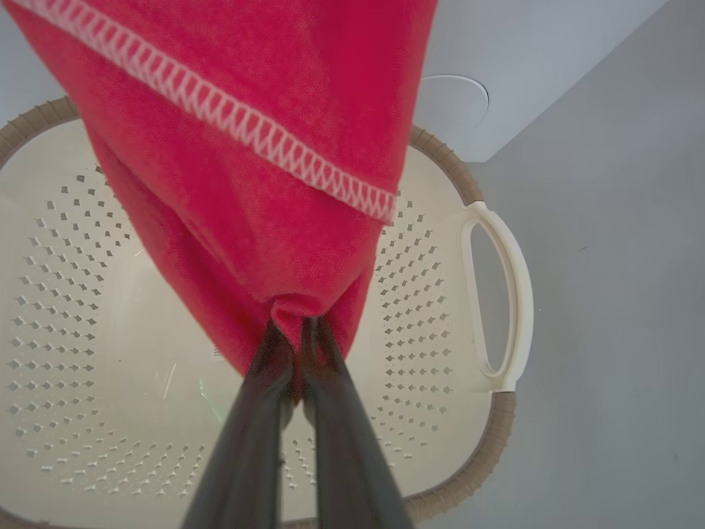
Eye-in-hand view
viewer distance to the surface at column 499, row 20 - 23.9 cm
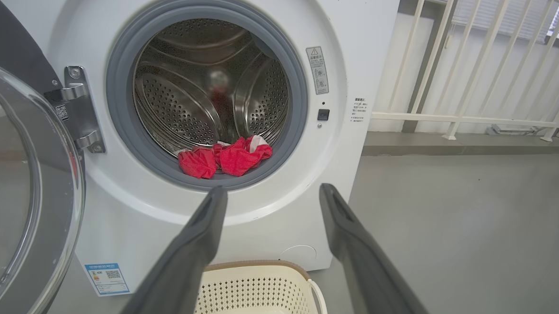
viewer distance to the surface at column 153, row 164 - 41.5 cm
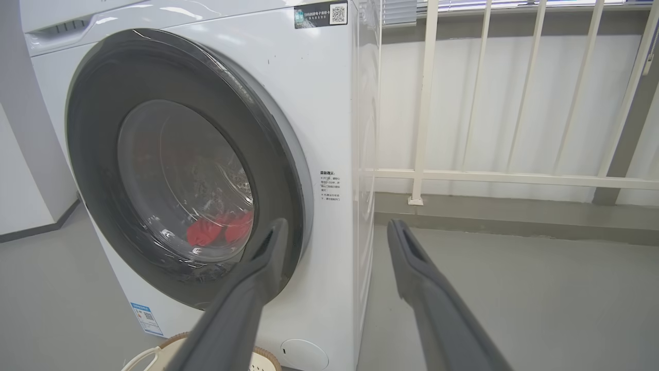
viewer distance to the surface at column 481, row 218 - 109.6 cm
